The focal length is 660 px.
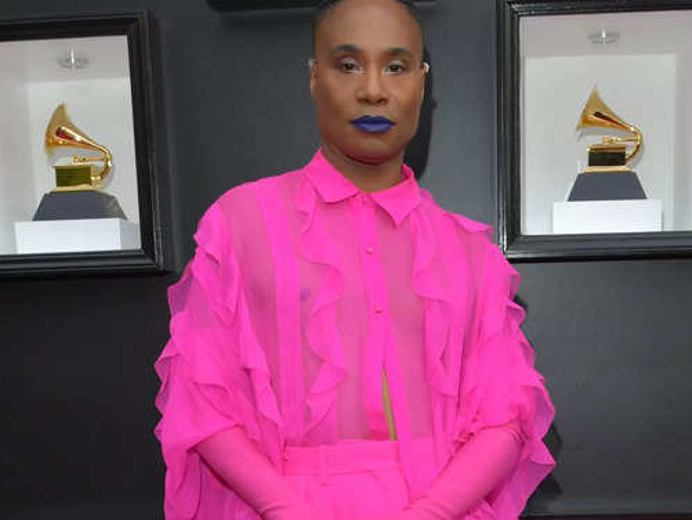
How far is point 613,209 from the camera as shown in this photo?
4.12ft

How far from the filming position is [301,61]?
4.38 ft

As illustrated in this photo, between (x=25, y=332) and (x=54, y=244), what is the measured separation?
0.21m

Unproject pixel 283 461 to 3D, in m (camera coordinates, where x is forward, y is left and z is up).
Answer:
(0.96, 0.09, -0.29)

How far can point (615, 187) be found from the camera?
50.2 inches

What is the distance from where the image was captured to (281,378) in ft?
3.13

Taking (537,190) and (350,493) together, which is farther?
(537,190)

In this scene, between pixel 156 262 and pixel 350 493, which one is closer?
pixel 350 493

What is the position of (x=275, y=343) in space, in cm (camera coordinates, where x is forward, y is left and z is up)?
(96, 10, -12)

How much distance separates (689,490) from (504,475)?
23.3 inches

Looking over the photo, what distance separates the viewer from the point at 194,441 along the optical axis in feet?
3.00

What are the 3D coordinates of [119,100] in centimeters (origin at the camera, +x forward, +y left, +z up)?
(147, 49, 35)

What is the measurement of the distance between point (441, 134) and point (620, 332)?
0.54 m

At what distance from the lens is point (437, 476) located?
948 mm

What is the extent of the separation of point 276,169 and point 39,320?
587 millimetres

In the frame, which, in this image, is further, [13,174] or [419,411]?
[13,174]

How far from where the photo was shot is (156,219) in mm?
1316

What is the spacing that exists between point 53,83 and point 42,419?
72cm

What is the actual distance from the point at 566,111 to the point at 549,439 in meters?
0.69

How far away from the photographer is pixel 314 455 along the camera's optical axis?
0.95m

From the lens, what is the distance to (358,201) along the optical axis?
1003 millimetres
